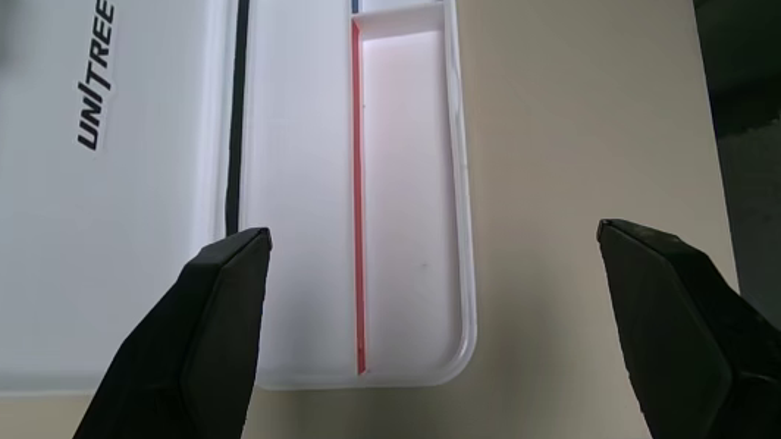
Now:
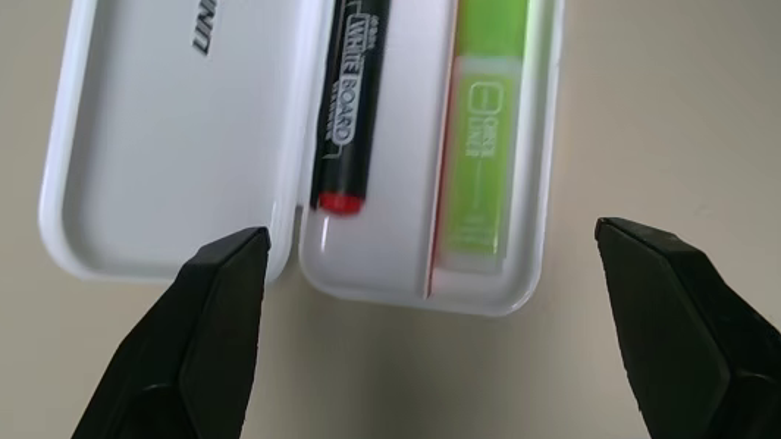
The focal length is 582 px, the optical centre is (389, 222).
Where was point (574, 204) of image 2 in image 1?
[502, 252]
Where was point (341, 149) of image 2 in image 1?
hidden
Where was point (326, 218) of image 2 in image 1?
hidden
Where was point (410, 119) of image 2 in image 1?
[322, 191]
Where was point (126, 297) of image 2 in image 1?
[40, 424]
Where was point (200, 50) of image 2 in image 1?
[86, 146]
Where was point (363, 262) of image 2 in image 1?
[289, 346]
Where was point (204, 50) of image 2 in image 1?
[91, 147]
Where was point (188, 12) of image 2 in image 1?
[70, 108]
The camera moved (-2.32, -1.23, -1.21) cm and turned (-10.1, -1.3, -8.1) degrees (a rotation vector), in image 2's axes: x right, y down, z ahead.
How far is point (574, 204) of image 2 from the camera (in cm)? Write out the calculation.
Match in image 1: (502, 252)
Lens distortion: small
With the camera's turn undone = (502, 252) rotated by (10.1, 1.3, 8.1) degrees = (518, 166)
Parallax in x = 518 − 574 = -56 px
Pixels from centre = 518 − 389 = 129 px
Depth = (focal length × move right − pixels from centre × move ahead) / parallax = (582 × (-2.32) − 129 × (-1.21)) / (-56) = (-1350.24 − (-156.09)) / (-56) = -1194.15 / (-56) = 21.3 cm
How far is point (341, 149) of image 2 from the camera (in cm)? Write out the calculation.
Match in image 1: hidden, so can't triangulate
Depth by eye ≈ 21.0 cm
